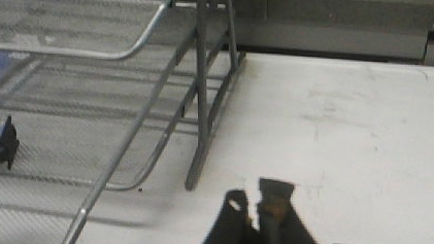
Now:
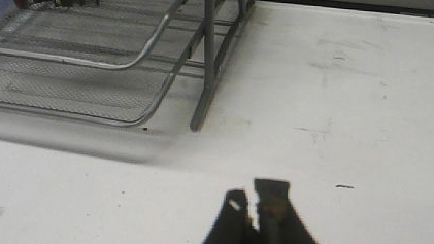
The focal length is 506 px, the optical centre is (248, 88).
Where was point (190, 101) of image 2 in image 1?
[184, 159]
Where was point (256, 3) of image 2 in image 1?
[247, 56]
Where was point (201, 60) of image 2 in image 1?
[195, 116]
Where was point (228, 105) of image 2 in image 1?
[222, 161]
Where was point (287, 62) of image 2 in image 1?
[279, 114]
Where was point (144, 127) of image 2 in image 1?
[139, 188]
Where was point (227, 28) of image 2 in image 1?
[219, 82]
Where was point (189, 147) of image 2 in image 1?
[184, 207]
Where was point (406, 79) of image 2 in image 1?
[397, 129]
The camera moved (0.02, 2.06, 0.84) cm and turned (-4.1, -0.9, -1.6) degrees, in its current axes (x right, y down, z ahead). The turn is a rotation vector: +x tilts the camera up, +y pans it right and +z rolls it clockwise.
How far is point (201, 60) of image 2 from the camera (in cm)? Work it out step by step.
In image 1: (195, 116)
Lens distortion: small
Corrected for the turn = (195, 116) rotated by (4.1, 0.9, 1.6) degrees = (203, 78)
Shift in y = 78 − 60 = 18 px
Pixels from centre = 78 − 88 = -10 px
Depth = (focal length × move down − pixels from centre × move ahead) / shift = (506 × 2.06 − (-10) × 0.84) / 18 = (1042.36 − (-8.4)) / 18 = 1050.76 / 18 = 58.4 cm
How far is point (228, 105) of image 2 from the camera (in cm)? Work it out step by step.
In image 1: (222, 161)
Lens distortion: small
Corrected for the turn = (222, 161) rotated by (4.1, 0.9, 1.6) degrees = (229, 124)
Shift in y = 124 − 105 = 19 px
Pixels from centre = 124 − 88 = 36 px
Depth = (focal length × move down − pixels from centre × move ahead) / shift = (506 × 2.06 − 36 × 0.84) / 19 = (1042.36 − 30.24) / 19 = 1012.12 / 19 = 53.3 cm
